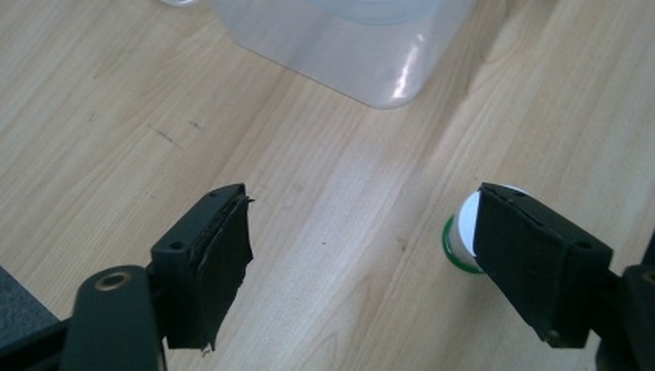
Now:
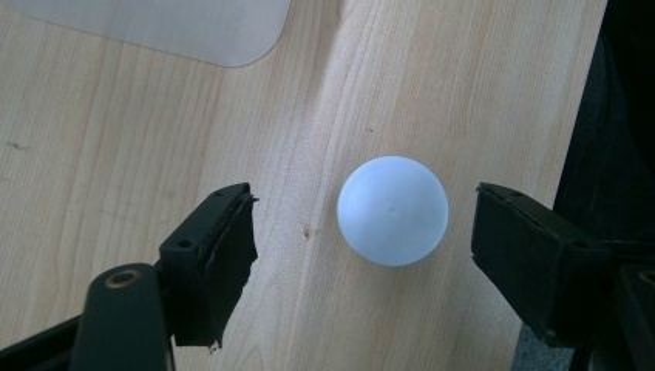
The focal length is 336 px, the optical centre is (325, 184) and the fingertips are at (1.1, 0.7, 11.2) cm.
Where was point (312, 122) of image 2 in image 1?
[429, 161]
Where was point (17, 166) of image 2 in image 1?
[191, 139]
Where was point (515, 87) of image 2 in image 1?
[606, 173]
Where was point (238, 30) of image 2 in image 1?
[386, 83]
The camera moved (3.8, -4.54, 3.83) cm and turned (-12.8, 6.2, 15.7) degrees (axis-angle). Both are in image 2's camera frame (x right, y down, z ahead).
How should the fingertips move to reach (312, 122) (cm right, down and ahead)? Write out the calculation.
Same point in image 1: (429, 161)
Lens distortion: small
With the camera's turn undone = (429, 161) rotated by (12.8, -6.2, -15.7) degrees = (374, 62)
Parallax in x = 374 - 312 = 62 px
Pixels from centre = 374 - 325 = 49 px
Depth = (focal length * move right - pixels from centre * move ahead) / parallax = (336 * 3.8 - 49 * 3.83) / 62 = (1276.8 - 187.67) / 62 = 1089.13 / 62 = 17.6 cm
Right of the camera = (x - centre x) * depth / focal length = (312 - 325) * 17.6 / 336 = -0.7 cm
Down from the camera = (y - centre y) * depth / focal length = (122 - 184) * 17.6 / 336 = -3.2 cm
Offset = (right, down, depth) - fingertips = (-0.7, -3.2, 17.6) - (1.1, 0.7, 11.2) = (-1.8, -3.9, 6.4) cm
If I closed now, would that point be between the fingertips? no
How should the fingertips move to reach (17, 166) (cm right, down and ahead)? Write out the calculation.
Same point in image 1: (191, 139)
Lens distortion: small
With the camera's turn undone = (191, 139) rotated by (12.8, -6.2, -15.7) degrees = (121, 103)
Parallax in x = 121 - 17 = 104 px
Pixels from centre = 121 - 325 = -204 px
Depth = (focal length * move right - pixels from centre * move ahead) / parallax = (336 * 3.8 - (-204) * 3.83) / 104 = (1276.8 - (-781.32)) / 104 = 2058.12 / 104 = 19.8 cm
Right of the camera ~ -18.4 cm
Down from the camera ~ -1.1 cm
Offset = (right, down, depth) - fingertips = (-18.4, -1.1, 19.8) - (1.1, 0.7, 11.2) = (-19.5, -1.8, 8.6) cm
If I closed now, would that point be between the fingertips? no
